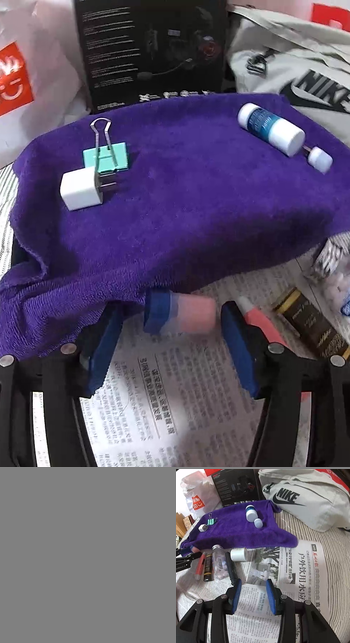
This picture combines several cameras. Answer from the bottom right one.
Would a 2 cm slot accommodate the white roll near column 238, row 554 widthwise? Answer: No
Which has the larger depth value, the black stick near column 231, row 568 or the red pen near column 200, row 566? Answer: The red pen is farther.
